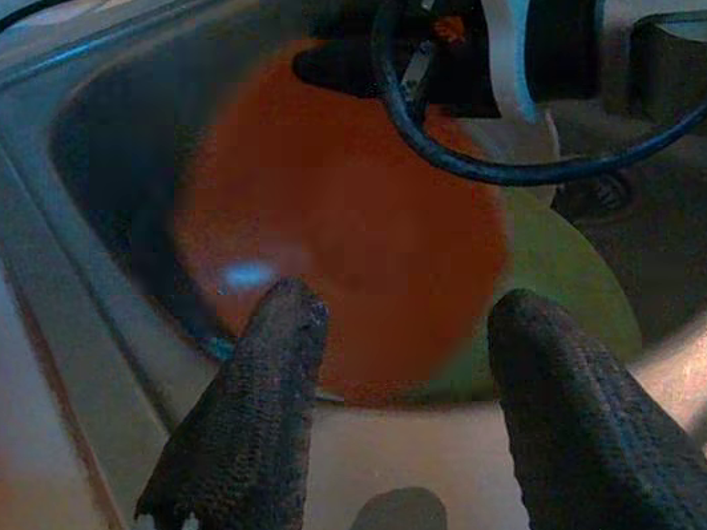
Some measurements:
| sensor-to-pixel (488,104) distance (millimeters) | 186 |
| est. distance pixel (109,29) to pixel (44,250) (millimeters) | 226 |
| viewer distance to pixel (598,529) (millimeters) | 59 |
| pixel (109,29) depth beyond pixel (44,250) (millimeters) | 162 |
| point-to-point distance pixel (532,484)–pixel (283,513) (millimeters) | 36 |
